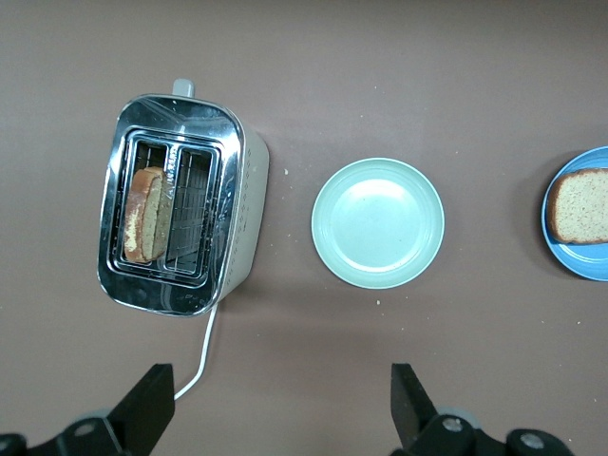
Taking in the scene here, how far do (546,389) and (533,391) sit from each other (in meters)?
0.021

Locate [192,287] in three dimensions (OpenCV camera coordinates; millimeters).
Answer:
(-130, 63, 417)

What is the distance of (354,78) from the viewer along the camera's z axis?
564 millimetres

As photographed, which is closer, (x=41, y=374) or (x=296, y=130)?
(x=296, y=130)

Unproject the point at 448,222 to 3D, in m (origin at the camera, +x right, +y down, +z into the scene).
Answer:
(0.220, -0.014, 0.571)

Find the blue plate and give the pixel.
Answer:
[595, 261]

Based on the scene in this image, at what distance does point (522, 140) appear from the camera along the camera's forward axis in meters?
0.554

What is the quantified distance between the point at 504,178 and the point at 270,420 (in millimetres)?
545

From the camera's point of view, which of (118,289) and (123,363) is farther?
(123,363)

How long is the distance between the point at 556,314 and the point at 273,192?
19.05 inches

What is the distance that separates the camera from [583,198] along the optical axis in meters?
0.516

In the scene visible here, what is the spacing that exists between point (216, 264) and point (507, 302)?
1.485ft

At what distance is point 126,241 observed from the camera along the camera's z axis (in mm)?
375

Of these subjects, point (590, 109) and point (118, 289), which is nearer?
point (118, 289)

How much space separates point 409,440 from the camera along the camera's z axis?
0.117 meters

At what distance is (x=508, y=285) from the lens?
572mm

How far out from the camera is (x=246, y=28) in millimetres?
569

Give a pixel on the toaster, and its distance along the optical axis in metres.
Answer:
[249, 190], 0.458 metres

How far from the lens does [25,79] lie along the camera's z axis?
1.965ft
